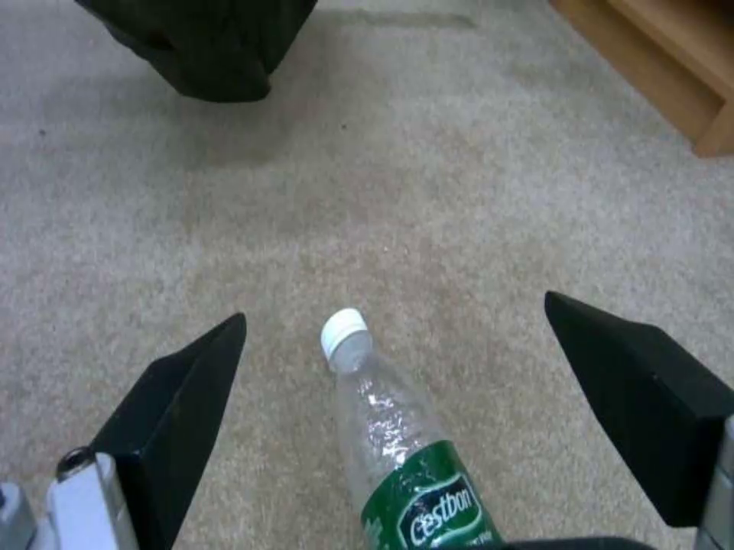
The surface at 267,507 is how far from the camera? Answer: ~218 millimetres
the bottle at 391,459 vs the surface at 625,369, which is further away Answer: the bottle at 391,459
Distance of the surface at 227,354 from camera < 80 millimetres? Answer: no
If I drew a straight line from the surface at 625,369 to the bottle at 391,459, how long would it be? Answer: ~126 millimetres
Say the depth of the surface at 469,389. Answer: ~279 millimetres
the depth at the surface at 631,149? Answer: ~484 millimetres
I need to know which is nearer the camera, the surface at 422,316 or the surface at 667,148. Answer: the surface at 422,316
